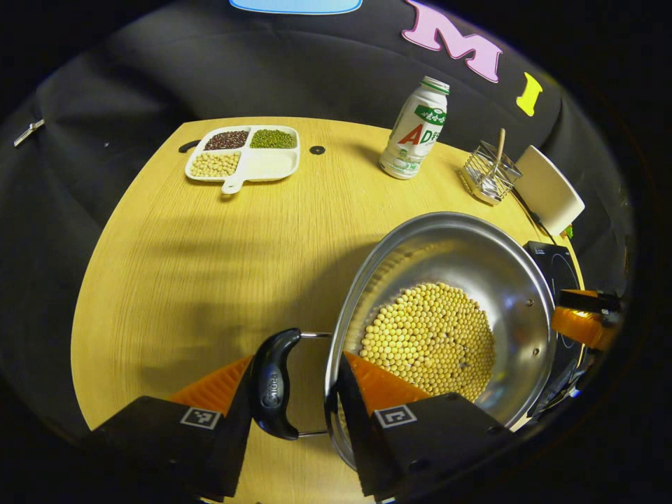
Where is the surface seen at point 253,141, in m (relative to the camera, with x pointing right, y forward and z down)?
(-0.120, 0.292, -0.198)

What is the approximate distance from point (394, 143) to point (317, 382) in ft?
1.15

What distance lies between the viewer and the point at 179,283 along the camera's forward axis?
0.17 metres

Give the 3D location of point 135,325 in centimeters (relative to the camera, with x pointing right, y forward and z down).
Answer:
(-18.2, 13.5, 8.0)

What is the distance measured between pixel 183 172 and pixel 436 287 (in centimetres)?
37.4

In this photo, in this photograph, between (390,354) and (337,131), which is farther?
(337,131)

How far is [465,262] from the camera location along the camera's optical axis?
22.4 cm

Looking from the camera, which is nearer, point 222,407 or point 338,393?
point 222,407

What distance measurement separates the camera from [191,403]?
5.9 centimetres

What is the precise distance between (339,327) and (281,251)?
12.3 cm

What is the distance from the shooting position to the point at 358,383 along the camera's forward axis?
0.09m

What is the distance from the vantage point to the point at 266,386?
0.298ft

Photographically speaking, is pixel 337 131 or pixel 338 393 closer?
pixel 338 393

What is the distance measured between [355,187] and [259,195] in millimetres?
131

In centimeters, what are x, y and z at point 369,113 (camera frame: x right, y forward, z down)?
(10.9, 47.9, -40.5)

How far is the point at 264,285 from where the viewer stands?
194 mm

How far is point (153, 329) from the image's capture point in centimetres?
14.1

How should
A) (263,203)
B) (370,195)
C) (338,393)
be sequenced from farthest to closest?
(370,195) > (263,203) > (338,393)

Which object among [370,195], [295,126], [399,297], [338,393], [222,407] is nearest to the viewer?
[222,407]

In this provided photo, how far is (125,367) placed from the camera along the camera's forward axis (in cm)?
10.8

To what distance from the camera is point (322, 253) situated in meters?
0.23

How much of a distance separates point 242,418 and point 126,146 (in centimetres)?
66.5

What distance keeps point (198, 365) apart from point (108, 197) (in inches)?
24.28
